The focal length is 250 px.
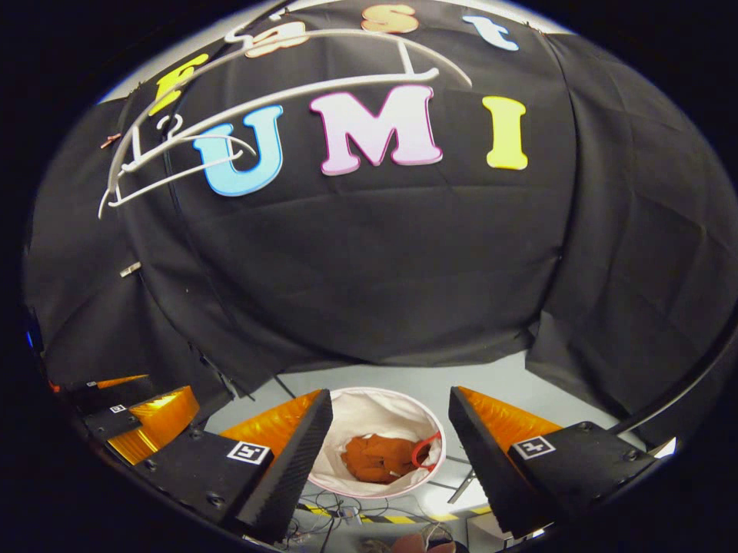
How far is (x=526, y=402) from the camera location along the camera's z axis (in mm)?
835

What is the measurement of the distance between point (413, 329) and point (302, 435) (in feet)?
2.920

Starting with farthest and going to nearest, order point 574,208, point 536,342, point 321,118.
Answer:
point 536,342 → point 574,208 → point 321,118

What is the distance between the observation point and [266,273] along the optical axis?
0.789m

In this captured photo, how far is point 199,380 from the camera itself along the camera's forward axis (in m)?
0.954

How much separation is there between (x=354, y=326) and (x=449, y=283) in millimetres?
405

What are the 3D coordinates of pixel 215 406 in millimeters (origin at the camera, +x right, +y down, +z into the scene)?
(-930, 857, 1035)

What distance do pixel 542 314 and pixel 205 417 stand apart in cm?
200.2

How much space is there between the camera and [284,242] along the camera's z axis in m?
0.724

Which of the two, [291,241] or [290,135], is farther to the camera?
[291,241]

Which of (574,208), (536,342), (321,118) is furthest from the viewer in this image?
(536,342)

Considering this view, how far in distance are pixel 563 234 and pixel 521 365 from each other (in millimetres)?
769

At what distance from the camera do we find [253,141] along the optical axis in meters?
0.538

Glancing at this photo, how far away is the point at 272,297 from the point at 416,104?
849mm

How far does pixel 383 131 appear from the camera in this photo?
544 mm

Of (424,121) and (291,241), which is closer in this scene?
(424,121)

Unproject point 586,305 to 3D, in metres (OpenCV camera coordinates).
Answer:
(0.931, 0.135, 0.737)

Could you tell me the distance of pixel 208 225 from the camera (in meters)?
0.680

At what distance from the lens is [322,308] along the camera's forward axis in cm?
87.4

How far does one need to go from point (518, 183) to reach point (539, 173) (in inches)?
4.10

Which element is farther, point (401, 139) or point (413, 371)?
point (413, 371)

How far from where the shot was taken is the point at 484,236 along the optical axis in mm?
725

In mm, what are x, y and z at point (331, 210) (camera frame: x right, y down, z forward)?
(-108, -212, 671)
